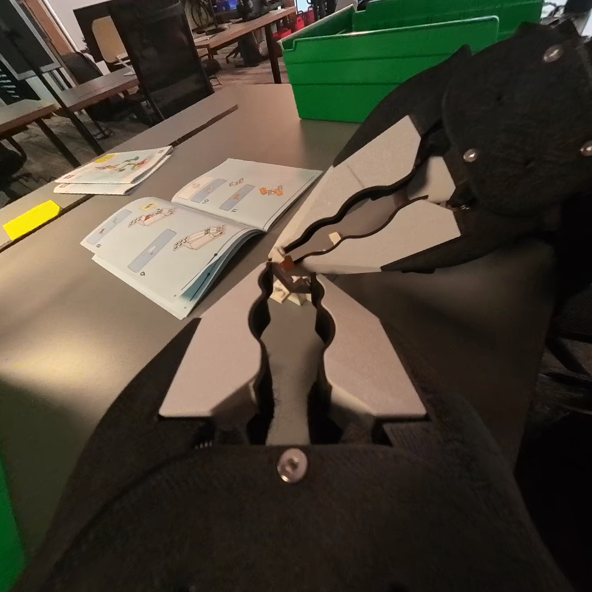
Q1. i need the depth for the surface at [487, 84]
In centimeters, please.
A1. 10.6 centimeters

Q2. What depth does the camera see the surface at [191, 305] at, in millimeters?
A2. 221 millimeters

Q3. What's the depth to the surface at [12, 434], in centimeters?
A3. 18.2 centimeters

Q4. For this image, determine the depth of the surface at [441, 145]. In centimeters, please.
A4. 11.9 centimeters

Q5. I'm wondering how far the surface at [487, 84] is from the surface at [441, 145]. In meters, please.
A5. 0.025 meters

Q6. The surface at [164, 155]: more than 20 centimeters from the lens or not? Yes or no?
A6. yes

